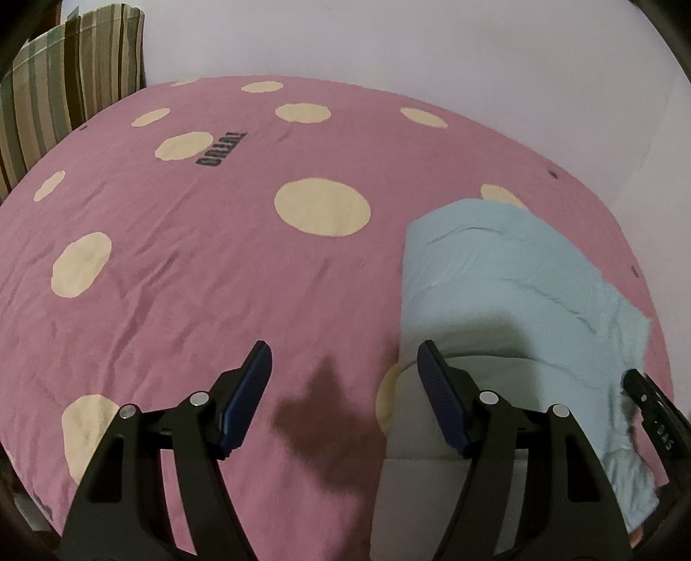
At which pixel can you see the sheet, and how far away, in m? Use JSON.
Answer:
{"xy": [172, 258], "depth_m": 0.211}

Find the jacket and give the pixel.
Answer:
[510, 277]

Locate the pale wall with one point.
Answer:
(432, 44)

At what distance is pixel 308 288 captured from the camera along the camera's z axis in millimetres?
219

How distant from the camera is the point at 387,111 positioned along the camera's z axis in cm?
48.1

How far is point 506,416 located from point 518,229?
163mm

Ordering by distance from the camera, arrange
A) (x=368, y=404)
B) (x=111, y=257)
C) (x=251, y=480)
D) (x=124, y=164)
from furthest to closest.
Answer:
(x=124, y=164)
(x=111, y=257)
(x=368, y=404)
(x=251, y=480)

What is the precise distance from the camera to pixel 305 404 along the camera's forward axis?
0.542ft

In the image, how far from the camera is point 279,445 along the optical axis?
0.15 meters

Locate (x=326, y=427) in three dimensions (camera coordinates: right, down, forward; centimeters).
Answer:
(-1.0, 9.7, 15.8)

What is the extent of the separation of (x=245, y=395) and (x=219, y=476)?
0.04 meters

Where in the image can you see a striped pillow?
(64,85)

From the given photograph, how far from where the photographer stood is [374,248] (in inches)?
9.99

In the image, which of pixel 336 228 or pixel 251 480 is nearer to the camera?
pixel 251 480

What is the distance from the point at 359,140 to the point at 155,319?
0.37 m

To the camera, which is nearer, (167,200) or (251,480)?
(251,480)

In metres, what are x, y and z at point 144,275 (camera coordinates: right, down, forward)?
(-0.177, -0.004, 0.195)

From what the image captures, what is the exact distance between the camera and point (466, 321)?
140 mm

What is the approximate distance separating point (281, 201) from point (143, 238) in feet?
0.51

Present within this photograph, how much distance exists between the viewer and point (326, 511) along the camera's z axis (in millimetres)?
122

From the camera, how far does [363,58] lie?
1.735 ft
